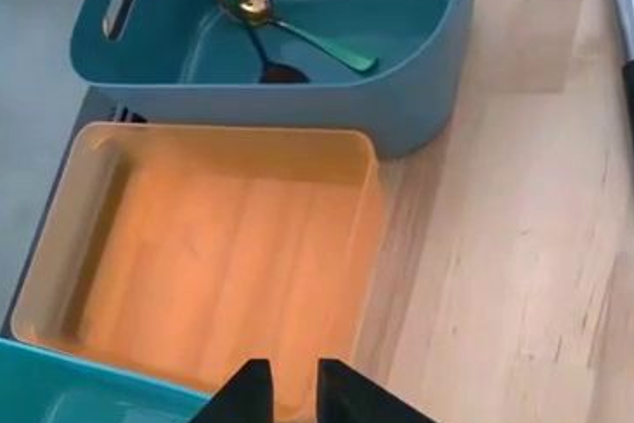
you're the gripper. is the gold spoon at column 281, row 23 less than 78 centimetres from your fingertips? Yep.
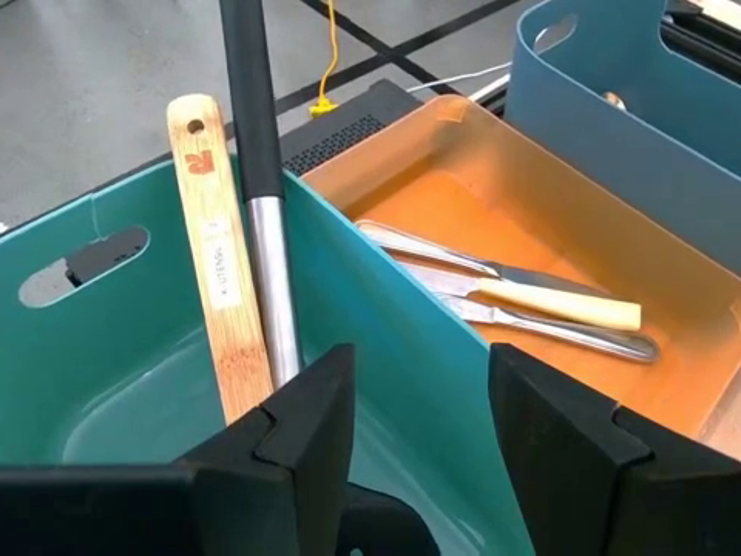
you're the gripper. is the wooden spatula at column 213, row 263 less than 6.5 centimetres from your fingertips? Nope.
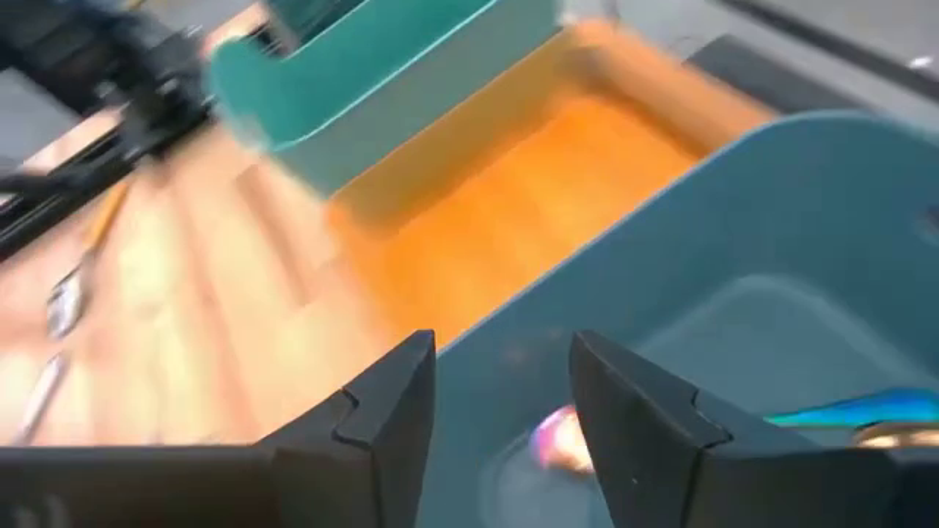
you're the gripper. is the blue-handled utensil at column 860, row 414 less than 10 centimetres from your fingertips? Nope.
